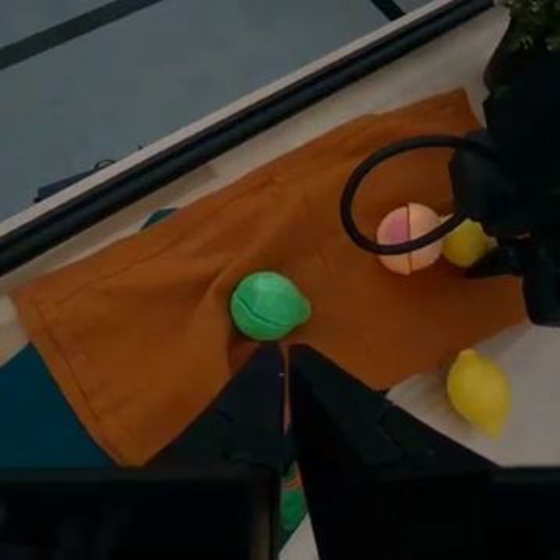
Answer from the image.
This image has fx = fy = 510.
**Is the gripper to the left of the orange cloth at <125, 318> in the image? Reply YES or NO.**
NO

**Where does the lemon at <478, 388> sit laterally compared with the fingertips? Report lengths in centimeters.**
Roughly 15.9 cm right for the lemon at <478, 388>.

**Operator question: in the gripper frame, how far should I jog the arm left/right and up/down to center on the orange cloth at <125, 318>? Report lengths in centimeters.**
The gripper should go 9.7 cm left and 9.5 cm down.

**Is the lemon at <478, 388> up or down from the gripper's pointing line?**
To aim directly at the lemon at <478, 388>, the end effector must shift, in its own frame, down.

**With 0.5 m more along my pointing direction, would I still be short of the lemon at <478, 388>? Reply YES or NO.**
NO

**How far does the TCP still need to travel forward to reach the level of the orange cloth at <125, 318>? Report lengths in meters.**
0.246 m forward.

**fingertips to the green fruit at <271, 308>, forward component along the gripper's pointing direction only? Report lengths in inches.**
About 9.0 in.

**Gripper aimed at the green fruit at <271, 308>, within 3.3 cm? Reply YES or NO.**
NO

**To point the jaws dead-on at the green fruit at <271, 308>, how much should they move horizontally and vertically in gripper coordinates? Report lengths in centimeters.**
To center the green fruit at <271, 308> on the tool axis, the gripper moves 1.0 cm right and 8.1 cm down.

